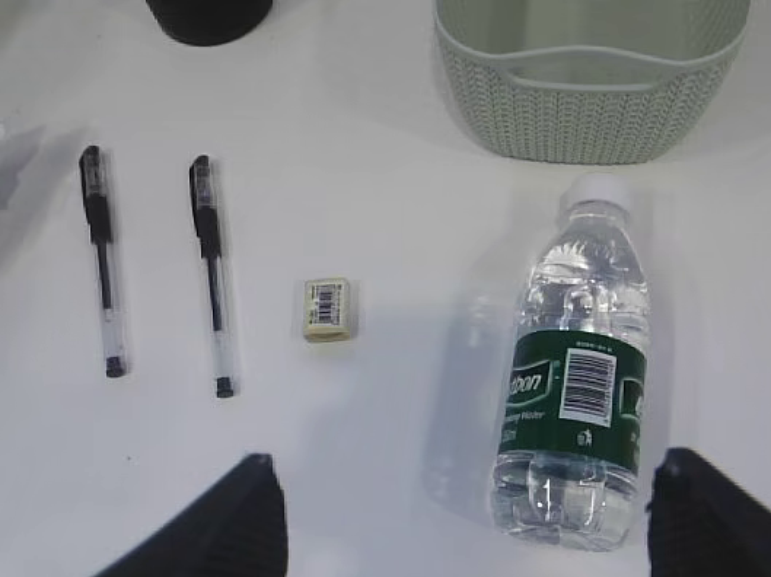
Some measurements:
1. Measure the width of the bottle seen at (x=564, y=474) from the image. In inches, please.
2.2 in.
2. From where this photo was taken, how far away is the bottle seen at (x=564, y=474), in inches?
11.1 in.
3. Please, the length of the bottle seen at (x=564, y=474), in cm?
17.5 cm.
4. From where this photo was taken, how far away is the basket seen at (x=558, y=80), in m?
0.333 m.
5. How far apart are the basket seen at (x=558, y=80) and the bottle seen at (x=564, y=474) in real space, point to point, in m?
0.179 m.
